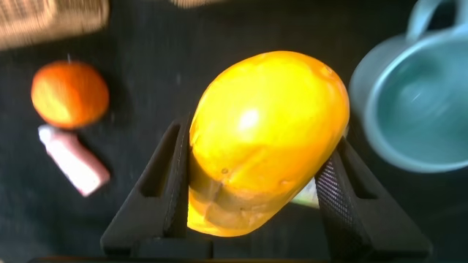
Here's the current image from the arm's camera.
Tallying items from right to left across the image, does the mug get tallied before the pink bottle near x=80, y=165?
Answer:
yes
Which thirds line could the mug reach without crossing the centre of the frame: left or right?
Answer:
right
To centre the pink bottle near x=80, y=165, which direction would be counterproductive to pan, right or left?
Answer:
right
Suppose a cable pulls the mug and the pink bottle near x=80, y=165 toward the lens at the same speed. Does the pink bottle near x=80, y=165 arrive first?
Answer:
no
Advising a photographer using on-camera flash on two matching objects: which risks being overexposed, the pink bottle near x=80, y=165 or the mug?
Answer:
the mug
